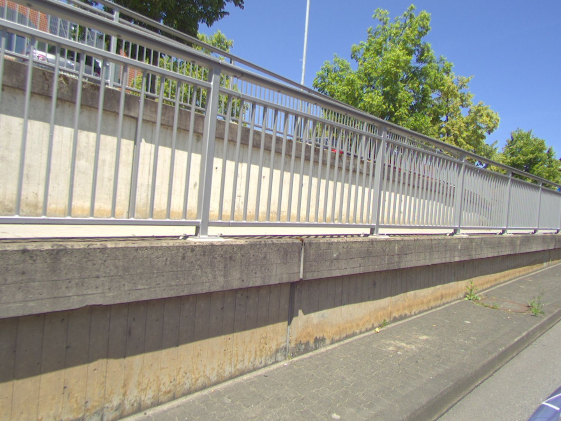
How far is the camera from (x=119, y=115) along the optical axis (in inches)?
232

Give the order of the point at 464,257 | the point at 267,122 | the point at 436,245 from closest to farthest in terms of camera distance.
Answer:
the point at 267,122 → the point at 436,245 → the point at 464,257

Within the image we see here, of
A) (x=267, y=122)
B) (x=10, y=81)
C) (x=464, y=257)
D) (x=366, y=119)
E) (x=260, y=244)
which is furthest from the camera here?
(x=464, y=257)

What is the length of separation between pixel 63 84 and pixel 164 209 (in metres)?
4.53

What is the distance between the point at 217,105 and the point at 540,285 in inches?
285

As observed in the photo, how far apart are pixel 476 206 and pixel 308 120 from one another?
14.7 feet

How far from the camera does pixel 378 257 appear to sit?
4262 mm

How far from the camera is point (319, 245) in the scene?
3564mm

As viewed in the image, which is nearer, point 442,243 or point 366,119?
point 366,119

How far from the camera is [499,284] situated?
24.2 ft

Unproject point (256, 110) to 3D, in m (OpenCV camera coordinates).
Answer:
(-0.21, -0.79, 3.18)

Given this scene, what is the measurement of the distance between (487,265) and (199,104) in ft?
20.5

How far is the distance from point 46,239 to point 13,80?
32.9 inches

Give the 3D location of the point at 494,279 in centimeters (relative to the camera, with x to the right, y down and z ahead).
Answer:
(375, 118, 725)

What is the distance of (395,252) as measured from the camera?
14.9 feet

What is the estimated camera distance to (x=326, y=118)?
3822mm

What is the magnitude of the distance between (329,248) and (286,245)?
1.89 feet

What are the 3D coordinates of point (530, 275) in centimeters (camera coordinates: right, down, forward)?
(530, 132, 882)

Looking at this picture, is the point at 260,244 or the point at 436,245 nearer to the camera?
the point at 260,244

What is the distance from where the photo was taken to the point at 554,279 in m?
8.26

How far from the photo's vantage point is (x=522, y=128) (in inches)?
1483

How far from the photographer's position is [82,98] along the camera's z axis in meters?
2.20

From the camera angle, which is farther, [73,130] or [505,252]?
[505,252]
